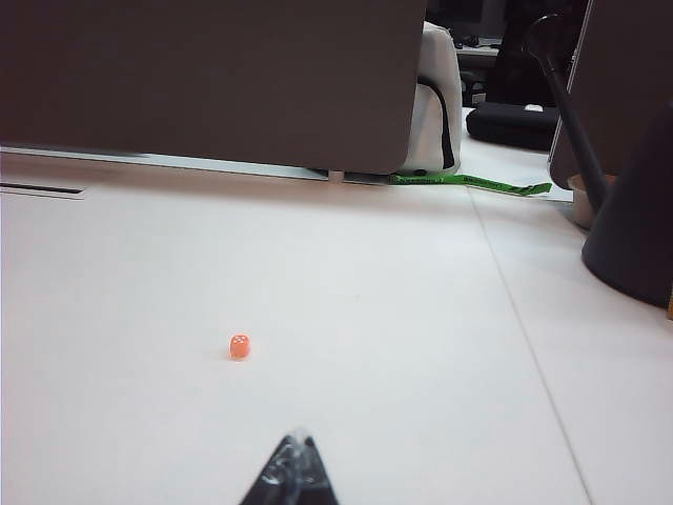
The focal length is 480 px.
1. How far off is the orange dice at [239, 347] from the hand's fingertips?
about 26.6 cm
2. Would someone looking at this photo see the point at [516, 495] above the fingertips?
no
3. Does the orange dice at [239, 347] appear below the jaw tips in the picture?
no
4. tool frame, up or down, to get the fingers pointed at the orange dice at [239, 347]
down
